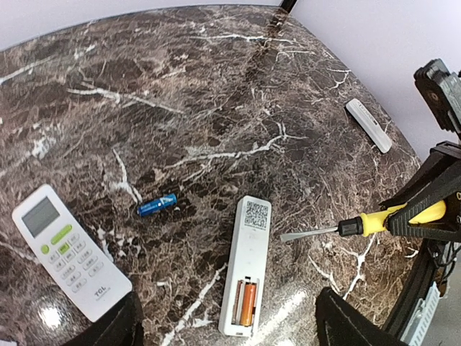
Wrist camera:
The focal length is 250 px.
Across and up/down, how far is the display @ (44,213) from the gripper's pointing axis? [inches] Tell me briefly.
It's 7 inches left and 1 inch down.

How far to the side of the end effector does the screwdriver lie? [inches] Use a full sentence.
The horizontal offset in the image from the tool tip to the screwdriver is 4 inches right.

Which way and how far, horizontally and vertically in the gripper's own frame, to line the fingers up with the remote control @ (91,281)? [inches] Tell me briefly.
The gripper should go 5 inches left and 3 inches down.

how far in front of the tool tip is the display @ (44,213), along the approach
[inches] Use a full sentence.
The along-axis distance from the fingertips to the display @ (44,213) works out to 4 inches.

